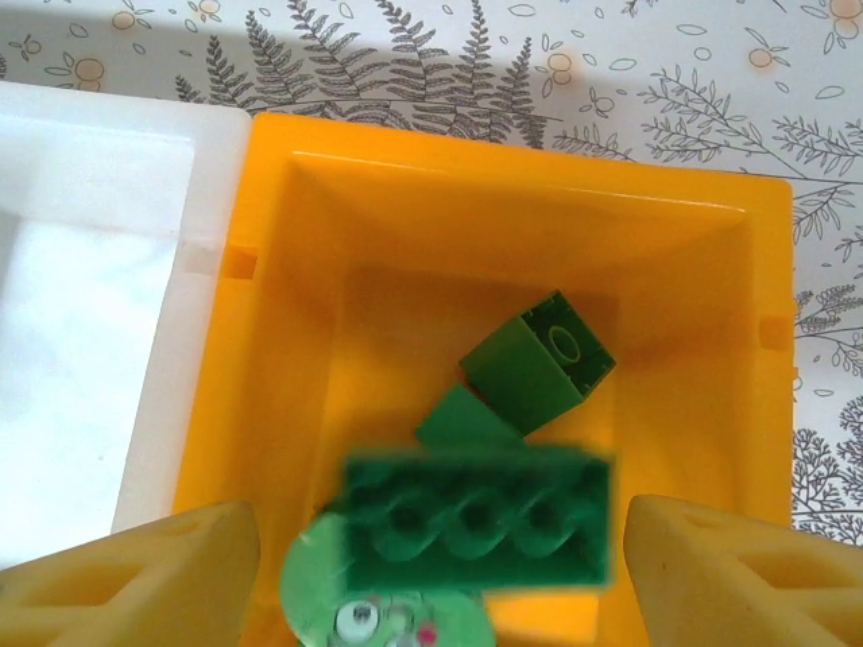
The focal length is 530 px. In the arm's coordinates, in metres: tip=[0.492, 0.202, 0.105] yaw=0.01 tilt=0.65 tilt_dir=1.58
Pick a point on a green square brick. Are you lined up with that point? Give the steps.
Green square brick: at (460, 421)
Spot straight below the gripper: (440, 482)
Gap right in the image ≈ 0.006 m
Gap up in the image ≈ 0.020 m
Image right, in the arm's axes = (cos(yaw), sin(yaw)) = (cos(0.01), sin(0.01)) = (1.000, 0.010)
Image up, in the arm's axes = (-sin(yaw), cos(yaw)) = (-0.010, 1.000)
Move = gap right × image right + gap up × image up = 0.006 × (1.000, 0.010) + 0.020 × (-0.010, 1.000) = (0.006, 0.020) m
New position = tip + move = (0.492, 0.202) + (0.006, 0.020) = (0.498, 0.222) m
Length of the move = √(0.006² + 0.020²) = 0.021 m
Lined up (within 0.02 m)? 0.021 ≥ 0.02, so no
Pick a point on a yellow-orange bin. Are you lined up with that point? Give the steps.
Yellow-orange bin: at (384, 248)
Spot straight below the gripper: (440, 482)
Gap right in the image ≈ -0.015 m
Gap up in the image ≈ 0.071 m
Image right, in the arm's axes = (cos(yaw), sin(yaw)) = (cos(0.01), sin(0.01)) = (1.000, 0.010)
Image up, in the arm's axes = (-sin(yaw), cos(yaw)) = (-0.010, 1.000)
Move = gap right × image right + gap up × image up = -0.015 × (1.000, 0.010) + 0.071 × (-0.010, 1.000) = (-0.016, 0.071) m
New position = tip + move = (0.492, 0.202) + (-0.016, 0.071) = (0.476, 0.273) m
Length of the move = √((-0.016)² + 0.071²) = 0.073 m
Lined up (within 0.02 m)? 0.073 ≥ 0.02, so no
